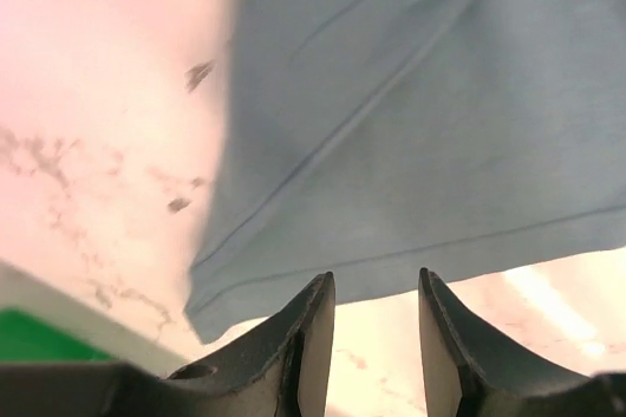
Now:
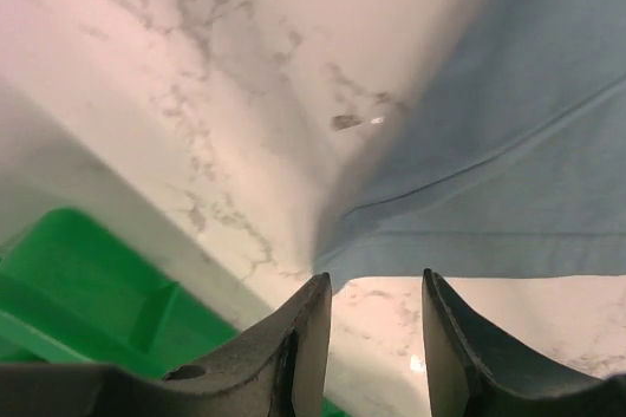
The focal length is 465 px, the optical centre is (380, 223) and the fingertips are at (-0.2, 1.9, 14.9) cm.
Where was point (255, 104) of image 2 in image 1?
[110, 206]
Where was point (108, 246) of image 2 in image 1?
[42, 332]
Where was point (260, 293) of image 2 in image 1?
[174, 349]
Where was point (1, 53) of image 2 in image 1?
out of view
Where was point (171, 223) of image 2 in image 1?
[86, 305]
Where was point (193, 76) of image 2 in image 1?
[60, 197]
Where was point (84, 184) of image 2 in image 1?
[13, 288]
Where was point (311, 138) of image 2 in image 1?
[158, 222]
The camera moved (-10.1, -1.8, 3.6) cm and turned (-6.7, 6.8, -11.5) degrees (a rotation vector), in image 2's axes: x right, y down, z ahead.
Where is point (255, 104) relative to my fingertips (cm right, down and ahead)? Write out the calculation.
Match in image 1: (110, 206)
Lens distortion: small
Corrected for the turn = (110, 206) rotated by (6.7, -6.8, 11.5) degrees = (40, 82)
Shift in x = 40 - 255 = -215 px
Pixels from centre = 40 - 380 = -340 px
Depth = (focal length * move right - pixels from centre * move ahead) / shift = (465 * (-10.1) - (-340) * 3.6) / (-215) = (-4696.5 - (-1224)) / (-215) = -3472.5 / (-215) = 16.2 cm
Right of the camera = (x - centre x) * depth / focal length = (255 - 380) * 16.2 / 465 = -4.4 cm
Down from the camera = (y - centre y) * depth / focal length = (104 - 223) * 16.2 / 465 = -4.1 cm
Offset = (right, down, depth) - fingertips = (-4.4, -4.1, 16.2) - (-0.2, 1.9, 14.9) = (-4.2, -6.0, 1.3) cm
Between the fingers? no
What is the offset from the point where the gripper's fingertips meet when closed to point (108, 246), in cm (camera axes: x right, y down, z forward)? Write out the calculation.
Match in image 1: (42, 332)
Lens distortion: small
Corrected for the turn = (42, 332) rotated by (6.7, -6.8, 11.5) degrees = (-57, 203)
Shift in x = -57 - 108 = -165 px
Pixels from centre = -57 - 380 = -437 px
Depth = (focal length * move right - pixels from centre * move ahead) / shift = (465 * (-10.1) - (-437) * 3.6) / (-165) = (-4696.5 - (-1573.2)) / (-165) = -3123.3 / (-165) = 18.9 cm
Right of the camera ~ -11.2 cm
Down from the camera ~ 0.9 cm
Offset = (right, down, depth) - fingertips = (-11.2, 0.9, 18.9) - (-0.2, 1.9, 14.9) = (-11.0, -1.0, 4.0) cm
Between the fingers? no
